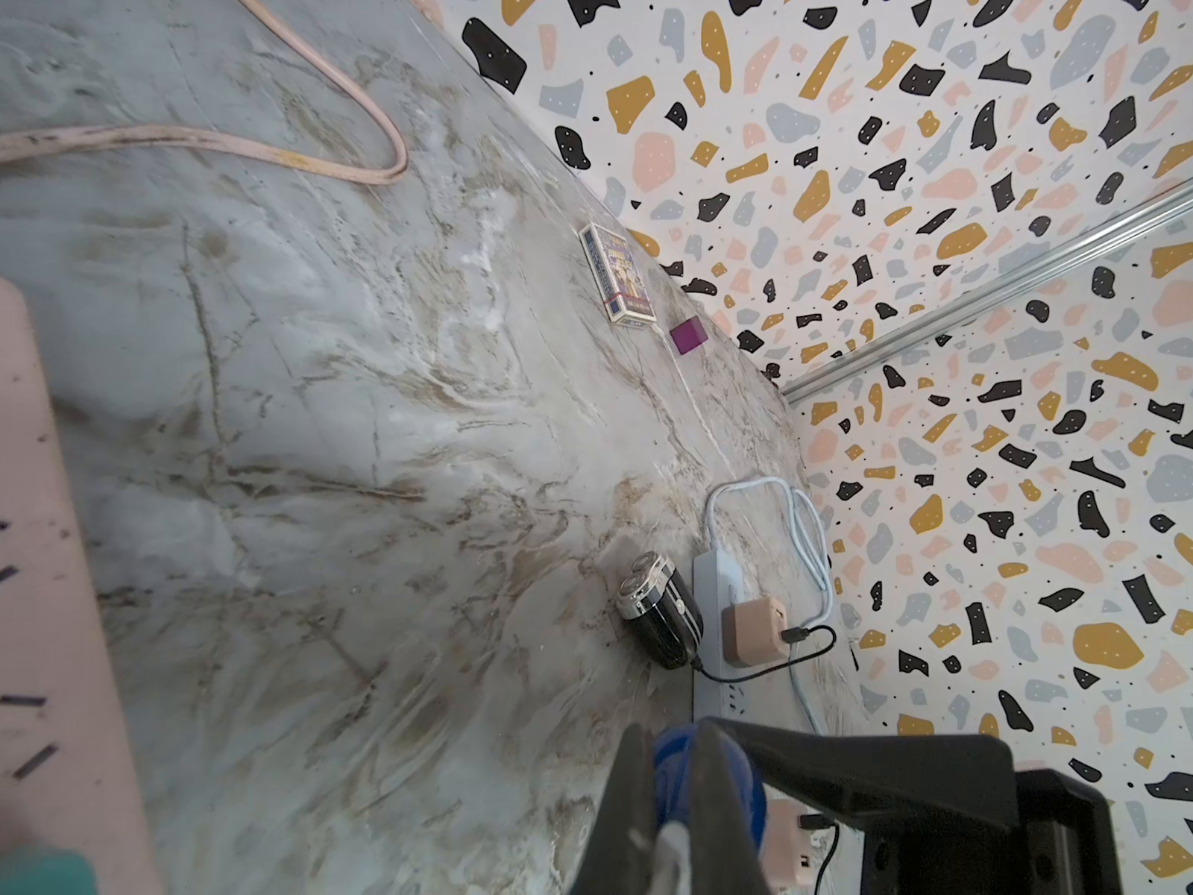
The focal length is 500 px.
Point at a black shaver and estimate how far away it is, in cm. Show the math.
Position in the image: (658, 607)
Endpoints: (630, 629), (691, 594)
Span in pixels = sqrt((691 - 630)^2 + (629 - 594)^2) = 70 px
Actual span ≈ 5.0 cm
Distance from the camera = focal length * actual span / span in pixels = 500 * 5.0 / 70 = 35.7 cm
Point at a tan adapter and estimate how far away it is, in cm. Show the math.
Position in the image: (752, 623)
Endpoints: (723, 637), (787, 626)
Span in pixels = sqrt((787 - 723)^2 + (637 - 626)^2) = 65 px
Actual span ≈ 4.9 cm
Distance from the camera = focal length * actual span / span in pixels = 500 * 4.9 / 65 = 37.7 cm
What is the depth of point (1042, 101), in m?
0.558
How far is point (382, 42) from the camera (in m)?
0.336
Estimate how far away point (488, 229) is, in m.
0.362
